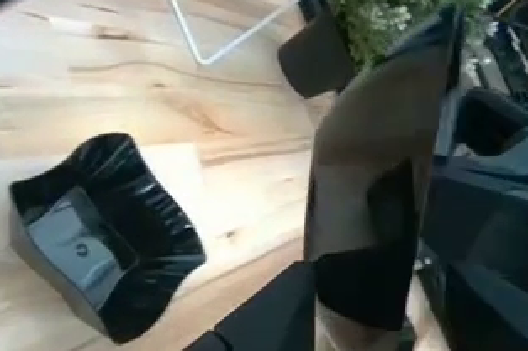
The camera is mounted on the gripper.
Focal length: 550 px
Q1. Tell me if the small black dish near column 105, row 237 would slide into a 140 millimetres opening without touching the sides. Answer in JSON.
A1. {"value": true}

